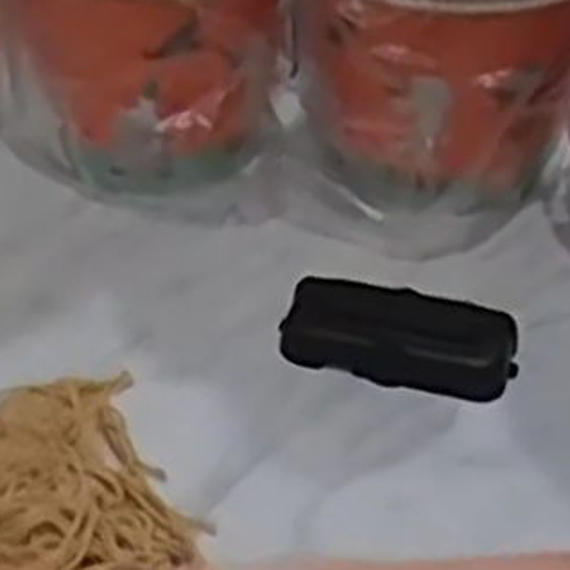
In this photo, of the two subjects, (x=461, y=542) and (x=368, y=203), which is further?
(x=368, y=203)

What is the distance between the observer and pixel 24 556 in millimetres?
457

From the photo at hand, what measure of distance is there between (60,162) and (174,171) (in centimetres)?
7.6

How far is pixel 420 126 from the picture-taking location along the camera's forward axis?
64.2 cm

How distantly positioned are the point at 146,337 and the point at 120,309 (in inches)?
0.92

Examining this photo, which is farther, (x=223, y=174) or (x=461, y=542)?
(x=223, y=174)

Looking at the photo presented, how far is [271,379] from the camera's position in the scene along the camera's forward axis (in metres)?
0.60

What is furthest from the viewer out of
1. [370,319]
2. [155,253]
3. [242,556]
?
[155,253]

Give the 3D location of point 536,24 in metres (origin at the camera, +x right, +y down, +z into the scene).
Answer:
(0.124, -0.129, 0.638)

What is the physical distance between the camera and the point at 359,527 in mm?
532

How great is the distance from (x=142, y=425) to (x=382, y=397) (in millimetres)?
111

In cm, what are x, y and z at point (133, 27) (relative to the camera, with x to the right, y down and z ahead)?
(-7.6, -12.9, 63.9)

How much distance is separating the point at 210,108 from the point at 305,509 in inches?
9.97

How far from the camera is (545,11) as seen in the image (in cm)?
63.2

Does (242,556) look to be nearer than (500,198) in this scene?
Yes

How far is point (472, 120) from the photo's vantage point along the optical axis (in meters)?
0.64

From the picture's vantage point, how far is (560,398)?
601 mm

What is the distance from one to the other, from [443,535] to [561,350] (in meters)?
0.13

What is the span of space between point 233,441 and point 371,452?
6.0 centimetres

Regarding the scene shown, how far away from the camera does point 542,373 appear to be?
0.61 meters

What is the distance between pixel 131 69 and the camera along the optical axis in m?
0.66

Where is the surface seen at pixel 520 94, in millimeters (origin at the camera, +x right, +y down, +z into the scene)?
(117, -95, 643)

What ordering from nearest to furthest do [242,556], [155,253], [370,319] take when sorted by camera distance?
1. [242,556]
2. [370,319]
3. [155,253]
